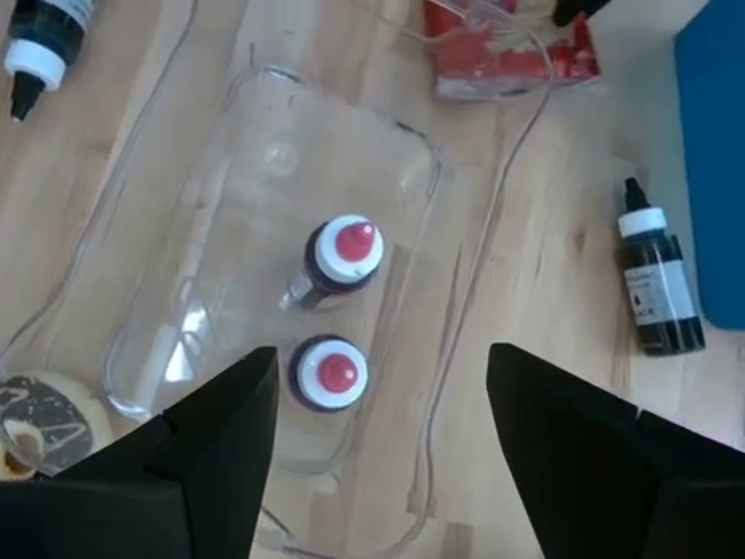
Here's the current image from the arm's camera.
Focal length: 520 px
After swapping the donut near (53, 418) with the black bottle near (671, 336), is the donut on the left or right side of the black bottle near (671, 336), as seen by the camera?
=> Right
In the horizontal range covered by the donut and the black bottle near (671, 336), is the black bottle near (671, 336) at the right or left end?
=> Right
